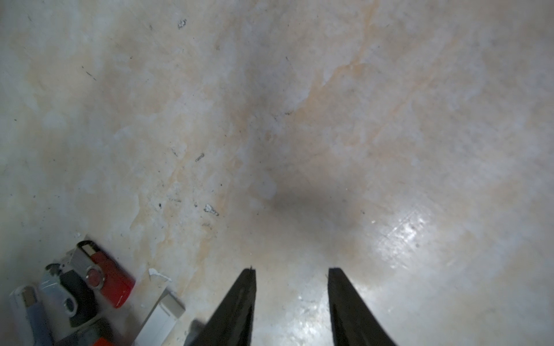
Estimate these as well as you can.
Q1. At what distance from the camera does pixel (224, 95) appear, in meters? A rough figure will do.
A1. 0.13 meters

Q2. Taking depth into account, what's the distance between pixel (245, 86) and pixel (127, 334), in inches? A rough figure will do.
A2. 8 inches

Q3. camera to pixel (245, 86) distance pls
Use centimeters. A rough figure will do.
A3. 12 centimeters

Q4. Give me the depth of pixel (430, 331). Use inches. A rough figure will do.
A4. 4 inches

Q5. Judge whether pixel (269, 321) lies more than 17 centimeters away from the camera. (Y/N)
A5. N

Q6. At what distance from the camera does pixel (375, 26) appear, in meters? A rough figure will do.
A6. 0.11 meters

